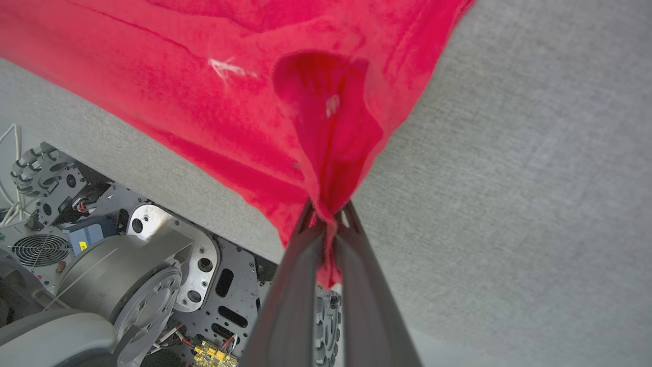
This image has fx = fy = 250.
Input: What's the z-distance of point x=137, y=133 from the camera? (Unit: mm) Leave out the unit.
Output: 156
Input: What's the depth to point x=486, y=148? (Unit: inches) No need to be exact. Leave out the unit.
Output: 4
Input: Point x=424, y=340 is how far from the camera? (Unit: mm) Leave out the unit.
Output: 149
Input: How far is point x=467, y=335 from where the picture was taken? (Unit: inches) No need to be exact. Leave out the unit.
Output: 6
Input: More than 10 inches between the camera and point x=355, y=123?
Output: No.
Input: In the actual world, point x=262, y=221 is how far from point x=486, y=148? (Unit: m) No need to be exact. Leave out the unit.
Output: 0.13
